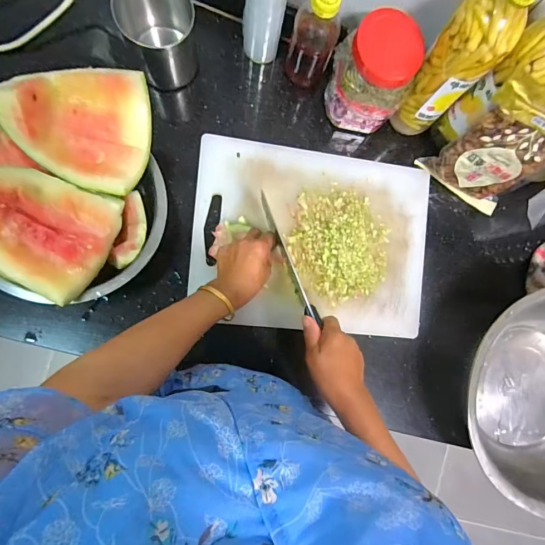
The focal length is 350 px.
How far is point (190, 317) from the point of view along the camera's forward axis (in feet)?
1.33

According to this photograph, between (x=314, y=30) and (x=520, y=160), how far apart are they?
35.8cm

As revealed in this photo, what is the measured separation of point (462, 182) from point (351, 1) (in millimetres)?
375

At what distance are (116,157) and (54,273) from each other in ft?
0.54

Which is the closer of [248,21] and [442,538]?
[442,538]

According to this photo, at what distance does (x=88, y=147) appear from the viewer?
471mm

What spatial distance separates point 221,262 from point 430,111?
399 millimetres

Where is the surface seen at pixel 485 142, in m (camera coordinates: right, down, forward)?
(0.320, -0.191, 0.535)

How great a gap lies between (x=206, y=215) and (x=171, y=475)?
463 millimetres

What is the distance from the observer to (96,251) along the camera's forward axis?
1.548 ft

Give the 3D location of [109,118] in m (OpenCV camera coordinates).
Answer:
(-0.203, -0.189, 0.470)

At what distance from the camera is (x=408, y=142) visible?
0.65m

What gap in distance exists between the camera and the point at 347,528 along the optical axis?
0.15 metres

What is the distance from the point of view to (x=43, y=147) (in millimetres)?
460

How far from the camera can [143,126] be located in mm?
477

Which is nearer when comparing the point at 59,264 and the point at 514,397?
the point at 59,264

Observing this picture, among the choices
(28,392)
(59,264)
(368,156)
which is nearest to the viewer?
(28,392)

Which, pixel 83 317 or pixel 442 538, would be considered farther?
pixel 83 317

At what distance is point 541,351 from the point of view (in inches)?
24.79

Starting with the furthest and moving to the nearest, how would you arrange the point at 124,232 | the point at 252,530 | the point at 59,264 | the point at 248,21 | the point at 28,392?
the point at 248,21
the point at 124,232
the point at 59,264
the point at 28,392
the point at 252,530

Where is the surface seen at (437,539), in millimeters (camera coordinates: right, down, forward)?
(84, 136, 162)

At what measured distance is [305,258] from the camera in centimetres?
57.0

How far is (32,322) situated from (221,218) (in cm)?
32.5
